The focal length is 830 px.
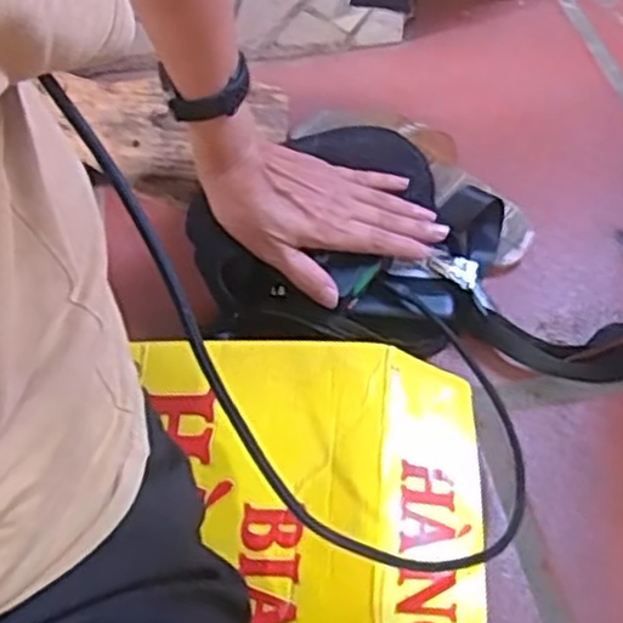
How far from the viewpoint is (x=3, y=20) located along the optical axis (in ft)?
0.70

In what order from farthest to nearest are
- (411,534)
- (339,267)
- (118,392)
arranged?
1. (339,267)
2. (411,534)
3. (118,392)

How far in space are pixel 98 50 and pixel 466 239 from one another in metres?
0.42

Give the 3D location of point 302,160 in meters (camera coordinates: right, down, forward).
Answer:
(-0.006, -0.107, 0.577)

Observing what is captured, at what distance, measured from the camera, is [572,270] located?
669mm

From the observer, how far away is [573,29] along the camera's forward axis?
2.736 feet

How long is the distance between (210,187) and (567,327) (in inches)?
11.50

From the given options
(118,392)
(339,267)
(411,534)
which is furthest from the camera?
(339,267)

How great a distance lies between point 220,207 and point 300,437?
15.6 cm

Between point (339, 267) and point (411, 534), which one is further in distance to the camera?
point (339, 267)

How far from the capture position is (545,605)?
53.7 cm

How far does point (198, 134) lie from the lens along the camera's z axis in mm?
511

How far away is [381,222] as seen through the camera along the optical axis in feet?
1.92

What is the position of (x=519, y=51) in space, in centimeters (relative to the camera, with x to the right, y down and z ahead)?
(21.4, -26.7, 81.3)

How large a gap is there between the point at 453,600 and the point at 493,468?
0.411 feet

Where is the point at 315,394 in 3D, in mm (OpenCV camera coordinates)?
(3, 48, 537)

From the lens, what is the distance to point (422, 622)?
0.47 m

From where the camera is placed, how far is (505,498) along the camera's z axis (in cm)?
57.2

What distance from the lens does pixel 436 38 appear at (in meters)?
0.81

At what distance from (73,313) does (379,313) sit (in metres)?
0.27

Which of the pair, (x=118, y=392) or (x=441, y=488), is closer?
(x=118, y=392)

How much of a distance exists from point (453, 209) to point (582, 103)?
239 millimetres
